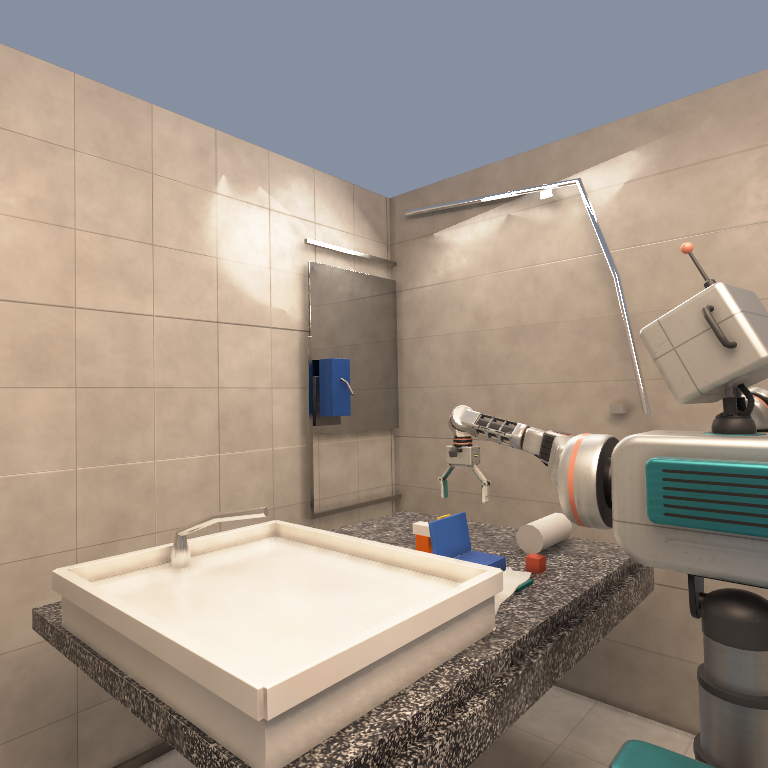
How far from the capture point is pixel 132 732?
2147mm

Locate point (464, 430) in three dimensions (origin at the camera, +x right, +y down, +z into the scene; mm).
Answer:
(261, 151, 1762)

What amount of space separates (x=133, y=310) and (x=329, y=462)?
128.3 centimetres

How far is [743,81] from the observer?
217.8 centimetres

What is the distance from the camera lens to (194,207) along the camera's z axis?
242.0cm

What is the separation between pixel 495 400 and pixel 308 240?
4.281 ft

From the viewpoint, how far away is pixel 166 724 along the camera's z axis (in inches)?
40.80

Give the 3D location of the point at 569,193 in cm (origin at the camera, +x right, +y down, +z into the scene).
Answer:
(90.6, -93.1, 265.2)

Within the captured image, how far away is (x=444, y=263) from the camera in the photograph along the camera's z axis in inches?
123.74

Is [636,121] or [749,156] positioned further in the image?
[636,121]

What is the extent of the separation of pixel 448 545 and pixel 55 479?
1430 millimetres

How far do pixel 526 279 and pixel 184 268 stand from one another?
1.663 metres

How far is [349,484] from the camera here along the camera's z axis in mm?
3086

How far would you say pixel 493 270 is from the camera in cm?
292.9

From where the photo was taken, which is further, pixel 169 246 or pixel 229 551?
pixel 169 246

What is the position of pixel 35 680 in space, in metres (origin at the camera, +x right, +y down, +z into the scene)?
(-1.223, 1.041, 1.906)

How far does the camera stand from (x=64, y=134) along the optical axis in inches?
79.98

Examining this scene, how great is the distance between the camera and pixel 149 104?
7.481ft

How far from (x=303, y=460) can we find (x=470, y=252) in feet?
4.794

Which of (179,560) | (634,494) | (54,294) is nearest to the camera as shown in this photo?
(634,494)

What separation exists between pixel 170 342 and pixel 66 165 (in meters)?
0.754

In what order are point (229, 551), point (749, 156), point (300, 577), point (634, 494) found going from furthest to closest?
1. point (749, 156)
2. point (229, 551)
3. point (300, 577)
4. point (634, 494)

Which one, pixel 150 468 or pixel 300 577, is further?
pixel 150 468
